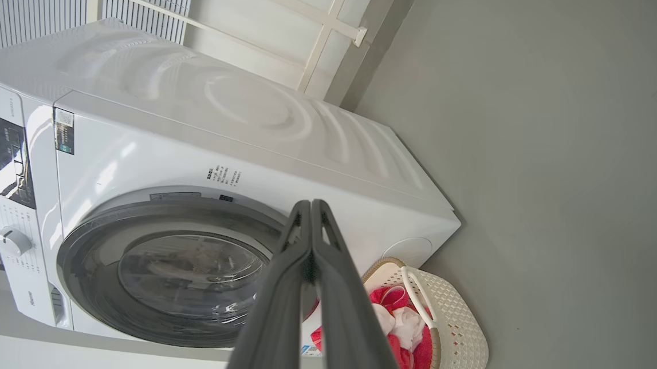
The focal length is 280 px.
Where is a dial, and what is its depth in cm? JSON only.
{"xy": [11, 241], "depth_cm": 47.0}
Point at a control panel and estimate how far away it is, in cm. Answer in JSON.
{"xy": [2, 158], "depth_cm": 40.1}
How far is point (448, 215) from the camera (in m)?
0.56
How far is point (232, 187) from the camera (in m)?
0.46
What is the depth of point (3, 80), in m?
0.35
